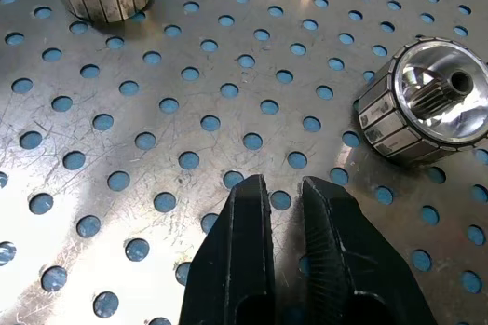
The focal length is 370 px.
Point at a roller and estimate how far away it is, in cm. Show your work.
Pixel: (428, 111)
Opposite edges: (400, 51), (450, 150)
Span in pixels = sqrt((450 - 400)^2 + (150 - 51)^2) = 111 px
Actual span ≈ 3.3 cm
Distance = focal length * actual span / span in pixels = 370 * 3.3 / 111 = 11.0 cm
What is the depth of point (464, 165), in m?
0.12
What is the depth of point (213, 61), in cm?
12.9
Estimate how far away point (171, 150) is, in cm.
11.1
